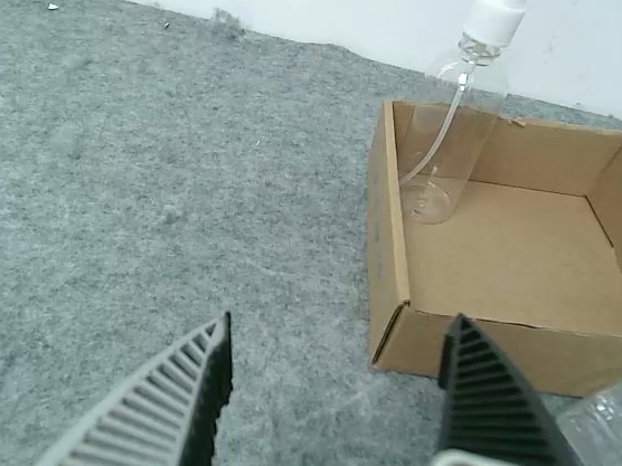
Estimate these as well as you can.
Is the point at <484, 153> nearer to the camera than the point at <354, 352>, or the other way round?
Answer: The point at <354, 352>
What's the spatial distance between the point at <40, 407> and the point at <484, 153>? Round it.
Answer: 28 centimetres
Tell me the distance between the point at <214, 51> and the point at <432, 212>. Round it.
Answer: 24 centimetres
